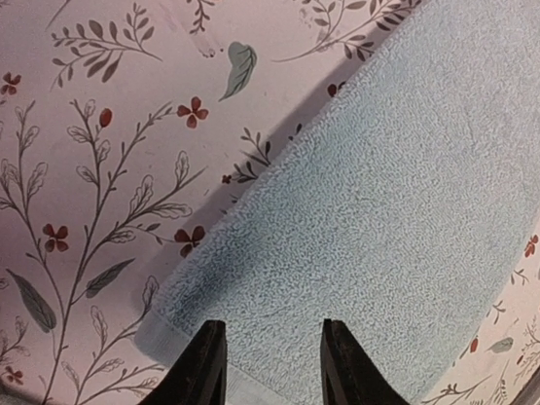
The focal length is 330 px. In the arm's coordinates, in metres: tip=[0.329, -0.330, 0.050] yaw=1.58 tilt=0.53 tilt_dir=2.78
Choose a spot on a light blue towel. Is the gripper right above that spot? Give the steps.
Light blue towel: at (387, 225)
Where the gripper would land: (252, 289)
Offset right in the picture ≈ 0.067 m
Offset up in the picture ≈ 0.026 m
Picture right, in the arm's axes = (cos(yaw), sin(yaw)) = (cos(1.58), sin(1.58)) = (-0.009, 1.000)
Picture up, in the arm's axes = (-sin(yaw), cos(yaw)) = (-1.000, -0.009)
Move = offset right × picture right + offset up × picture up = 0.067 × (-0.009, 1.000) + 0.026 × (-1.000, -0.009) = (-0.027, 0.067) m
New position = tip + move = (0.329, -0.330) + (-0.027, 0.067) = (0.302, -0.263) m
Distance to move = √((-0.027)² + 0.067²) = 0.072 m
Lined up (within 0.02 m)? 0.072 ≥ 0.02, so no
